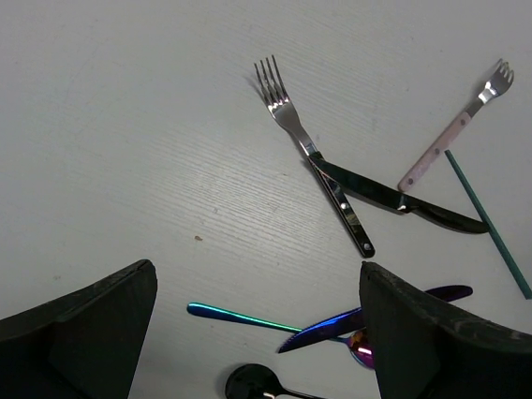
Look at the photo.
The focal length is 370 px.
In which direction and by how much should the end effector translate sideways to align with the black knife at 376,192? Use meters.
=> 0.111 meters right
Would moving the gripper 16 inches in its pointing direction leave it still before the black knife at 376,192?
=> Nope
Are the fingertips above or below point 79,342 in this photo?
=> Above
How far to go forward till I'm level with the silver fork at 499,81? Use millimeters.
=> About 307 millimeters
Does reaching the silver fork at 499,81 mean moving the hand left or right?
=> Right
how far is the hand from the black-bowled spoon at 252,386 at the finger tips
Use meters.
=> About 0.206 meters
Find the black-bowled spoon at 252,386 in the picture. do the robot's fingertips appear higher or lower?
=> Higher
